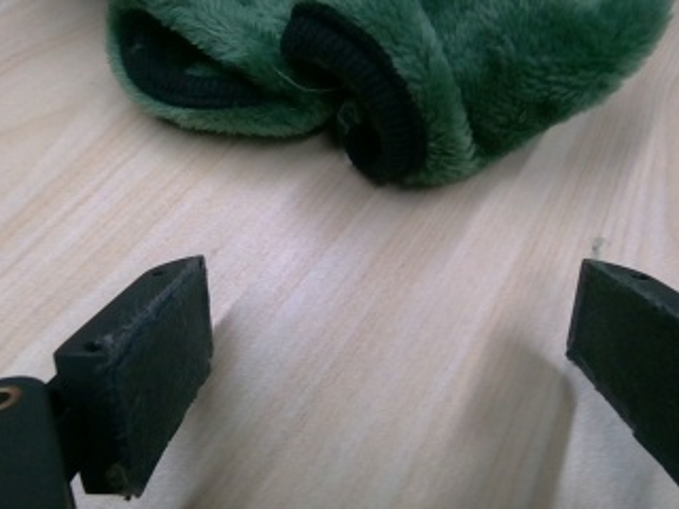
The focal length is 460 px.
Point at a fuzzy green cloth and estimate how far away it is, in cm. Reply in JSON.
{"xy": [442, 79], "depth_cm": 10.0}
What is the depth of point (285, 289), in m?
0.11
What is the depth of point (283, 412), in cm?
9.8
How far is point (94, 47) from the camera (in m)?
0.15
